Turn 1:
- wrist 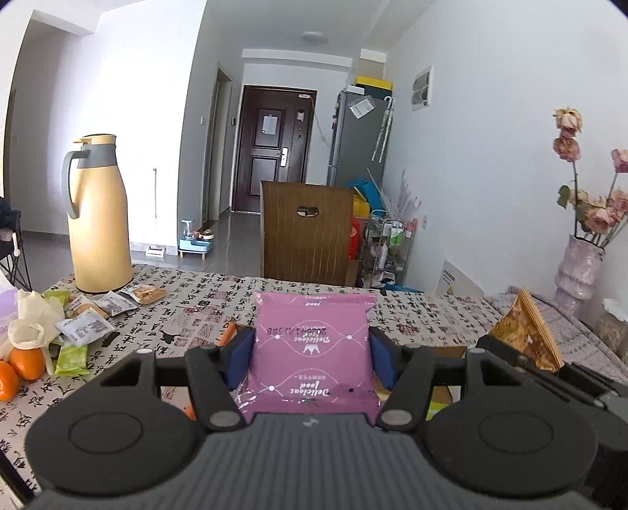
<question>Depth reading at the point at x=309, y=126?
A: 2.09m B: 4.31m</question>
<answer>B</answer>
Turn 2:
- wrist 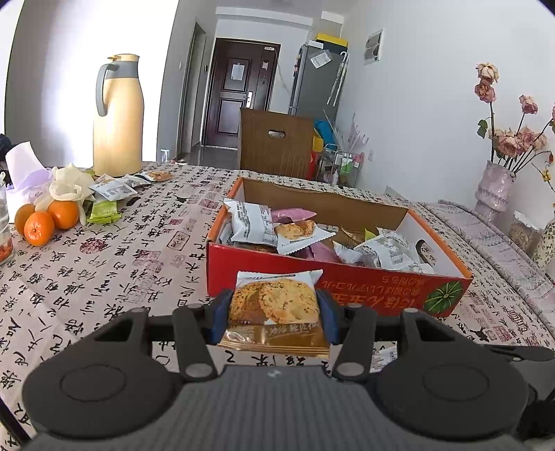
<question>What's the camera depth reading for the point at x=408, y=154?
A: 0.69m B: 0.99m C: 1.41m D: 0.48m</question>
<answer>C</answer>
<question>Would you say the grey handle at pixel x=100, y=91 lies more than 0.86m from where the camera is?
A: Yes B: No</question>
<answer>B</answer>
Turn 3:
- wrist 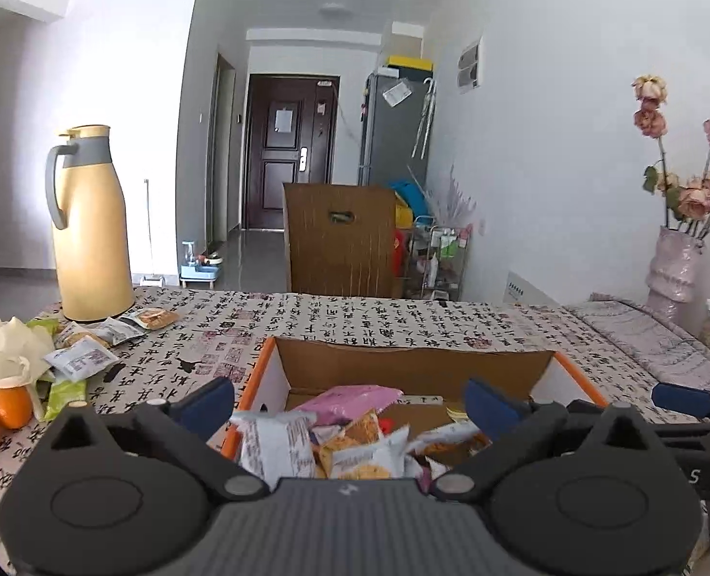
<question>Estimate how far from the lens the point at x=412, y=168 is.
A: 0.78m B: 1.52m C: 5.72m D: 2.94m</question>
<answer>D</answer>
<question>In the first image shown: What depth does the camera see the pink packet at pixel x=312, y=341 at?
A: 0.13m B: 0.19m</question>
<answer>A</answer>
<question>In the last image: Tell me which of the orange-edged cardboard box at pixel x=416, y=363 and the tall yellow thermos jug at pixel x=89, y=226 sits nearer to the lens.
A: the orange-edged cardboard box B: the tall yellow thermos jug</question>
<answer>A</answer>
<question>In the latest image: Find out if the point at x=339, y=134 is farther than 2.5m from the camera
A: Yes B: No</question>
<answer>A</answer>
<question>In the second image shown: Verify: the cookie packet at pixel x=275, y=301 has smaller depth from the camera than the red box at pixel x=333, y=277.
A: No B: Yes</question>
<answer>B</answer>
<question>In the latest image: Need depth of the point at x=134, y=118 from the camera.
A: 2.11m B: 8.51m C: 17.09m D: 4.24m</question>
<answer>A</answer>
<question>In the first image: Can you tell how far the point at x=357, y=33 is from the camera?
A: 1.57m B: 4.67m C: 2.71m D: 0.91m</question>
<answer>C</answer>
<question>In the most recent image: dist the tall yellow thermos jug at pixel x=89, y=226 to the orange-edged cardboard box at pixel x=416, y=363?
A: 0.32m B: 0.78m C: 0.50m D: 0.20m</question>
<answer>C</answer>
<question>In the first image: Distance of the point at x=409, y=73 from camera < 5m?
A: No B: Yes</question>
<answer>B</answer>
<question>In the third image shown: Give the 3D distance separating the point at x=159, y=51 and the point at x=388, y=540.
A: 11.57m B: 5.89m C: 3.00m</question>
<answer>C</answer>
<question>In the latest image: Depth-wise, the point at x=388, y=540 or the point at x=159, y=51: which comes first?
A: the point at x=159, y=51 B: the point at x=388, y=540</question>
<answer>B</answer>
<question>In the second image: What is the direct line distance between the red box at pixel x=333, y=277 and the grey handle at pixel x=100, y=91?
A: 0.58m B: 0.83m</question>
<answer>A</answer>
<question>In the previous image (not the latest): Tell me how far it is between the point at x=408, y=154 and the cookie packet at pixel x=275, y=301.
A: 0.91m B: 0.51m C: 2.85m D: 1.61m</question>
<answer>D</answer>
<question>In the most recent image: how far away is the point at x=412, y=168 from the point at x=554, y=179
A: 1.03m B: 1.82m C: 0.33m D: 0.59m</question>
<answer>B</answer>
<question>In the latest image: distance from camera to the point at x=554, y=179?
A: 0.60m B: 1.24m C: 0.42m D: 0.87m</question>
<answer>B</answer>
